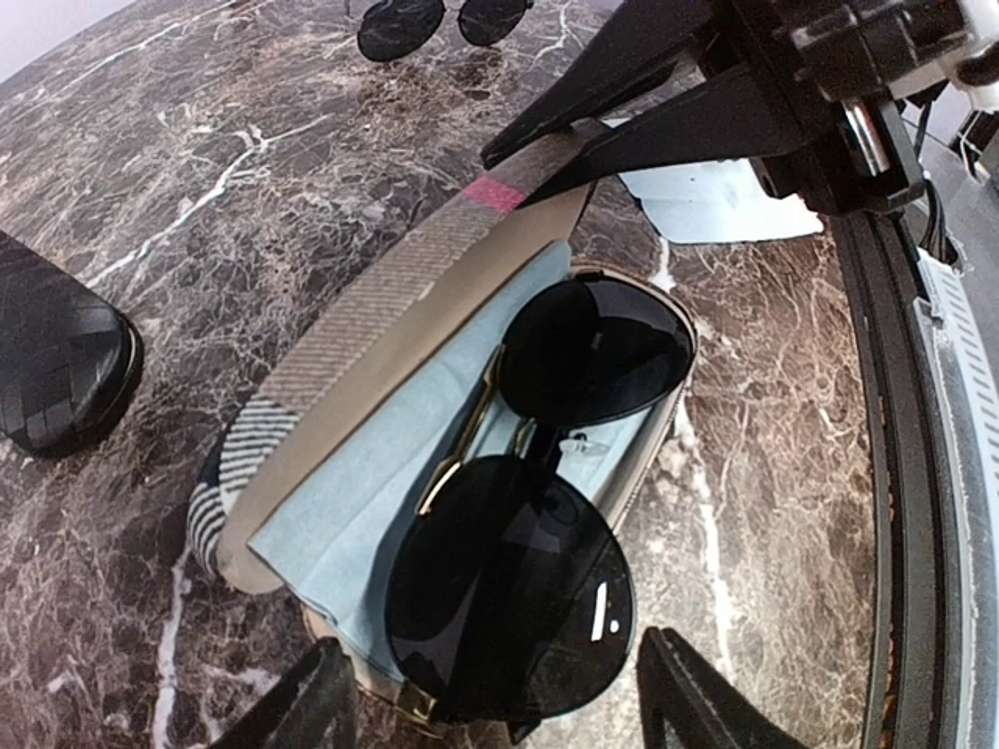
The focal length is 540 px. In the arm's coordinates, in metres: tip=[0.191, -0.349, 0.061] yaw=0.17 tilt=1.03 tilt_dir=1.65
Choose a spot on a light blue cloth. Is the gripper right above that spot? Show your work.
Light blue cloth: at (331, 542)
Going straight down, the gripper lands at: (496, 661)
Gap right in the image ≈ -0.037 m
Gap up in the image ≈ 0.027 m
Image right, in the arm's axes = (cos(yaw), sin(yaw)) = (cos(0.17), sin(0.17)) = (0.986, 0.169)
Image up, in the arm's axes = (-sin(yaw), cos(yaw)) = (-0.169, 0.986)
Move = gap right * image right + gap up * image up = -0.037 * (0.986, 0.169) + 0.027 * (-0.169, 0.986) = (-0.041, 0.020) m
Goal = tip + move = (0.191, -0.349) + (-0.041, 0.020) = (0.150, -0.329) m
Length of the move = sqrt((-0.041)^2 + 0.020^2) = 0.046 m
Lined up (within 0.02 m)? 0.046 >= 0.02, so no
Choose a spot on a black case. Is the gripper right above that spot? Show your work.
Black case: at (71, 350)
Going straight down, the gripper lands at: (496, 661)
Gap right in the image ≈ -0.134 m
Gap up in the image ≈ 0.077 m
Image right, in the arm's axes = (cos(yaw), sin(yaw)) = (cos(0.17), sin(0.17)) = (0.986, 0.169)
Image up, in the arm's axes = (-sin(yaw), cos(yaw)) = (-0.169, 0.986)
Move = gap right * image right + gap up * image up = -0.134 * (0.986, 0.169) + 0.077 * (-0.169, 0.986) = (-0.145, 0.053) m
Goal = tip + move = (0.191, -0.349) + (-0.145, 0.053) = (0.046, -0.296) m
Length of the move = sqrt((-0.145)^2 + 0.053^2) = 0.154 m
Lined up (within 0.02 m)? 0.154 >= 0.02, so no
